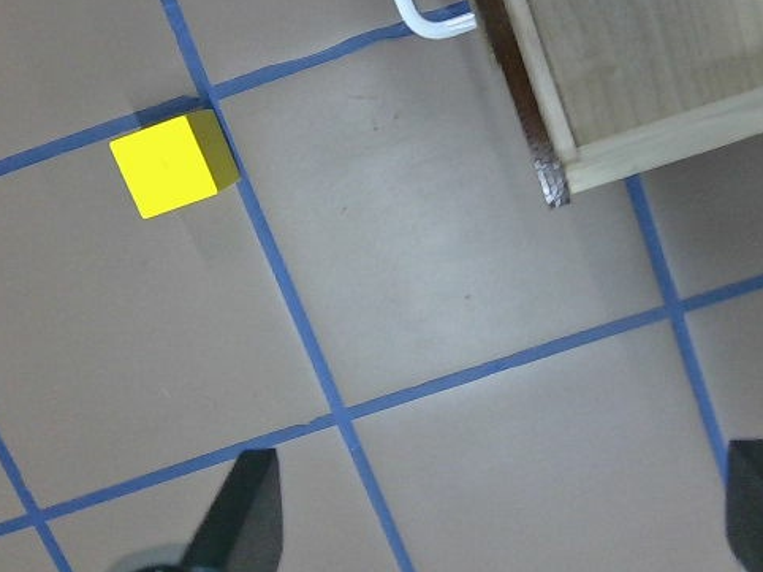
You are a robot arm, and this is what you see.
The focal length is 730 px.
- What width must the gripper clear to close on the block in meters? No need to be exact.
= 0.06
